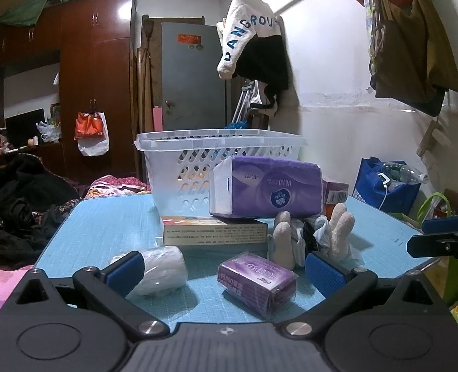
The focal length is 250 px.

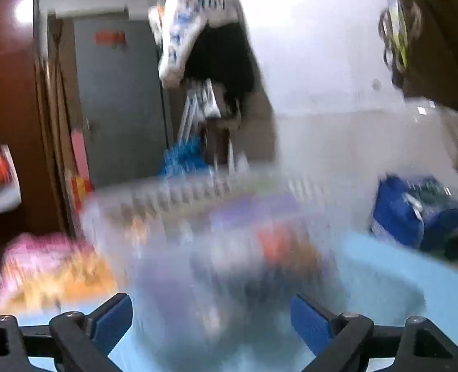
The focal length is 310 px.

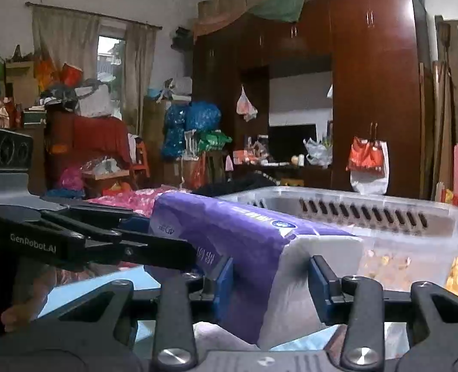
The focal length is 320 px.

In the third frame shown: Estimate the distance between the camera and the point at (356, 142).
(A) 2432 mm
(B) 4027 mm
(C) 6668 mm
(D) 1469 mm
(A) 2432 mm
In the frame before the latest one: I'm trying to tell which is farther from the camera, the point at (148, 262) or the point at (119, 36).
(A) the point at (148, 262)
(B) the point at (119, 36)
(B) the point at (119, 36)
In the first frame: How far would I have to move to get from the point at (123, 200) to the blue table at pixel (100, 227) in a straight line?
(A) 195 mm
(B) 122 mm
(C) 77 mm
(B) 122 mm
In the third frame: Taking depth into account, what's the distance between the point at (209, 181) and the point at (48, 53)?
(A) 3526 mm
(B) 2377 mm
(B) 2377 mm
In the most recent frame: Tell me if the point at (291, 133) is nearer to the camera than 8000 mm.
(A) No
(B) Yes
(B) Yes
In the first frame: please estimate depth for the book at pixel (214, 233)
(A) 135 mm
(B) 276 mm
(B) 276 mm
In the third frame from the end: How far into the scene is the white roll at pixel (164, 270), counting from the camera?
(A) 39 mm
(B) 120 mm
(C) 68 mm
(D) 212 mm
(D) 212 mm
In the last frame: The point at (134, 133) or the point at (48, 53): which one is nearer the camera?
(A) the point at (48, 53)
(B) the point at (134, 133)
(A) the point at (48, 53)
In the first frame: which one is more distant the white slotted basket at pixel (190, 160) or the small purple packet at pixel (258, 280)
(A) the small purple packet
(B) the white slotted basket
(B) the white slotted basket
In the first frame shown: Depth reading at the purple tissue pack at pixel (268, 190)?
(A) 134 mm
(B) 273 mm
(B) 273 mm
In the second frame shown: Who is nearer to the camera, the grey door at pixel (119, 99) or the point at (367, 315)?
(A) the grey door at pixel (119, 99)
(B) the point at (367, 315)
(B) the point at (367, 315)
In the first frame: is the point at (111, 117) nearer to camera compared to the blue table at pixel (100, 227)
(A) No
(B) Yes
(A) No
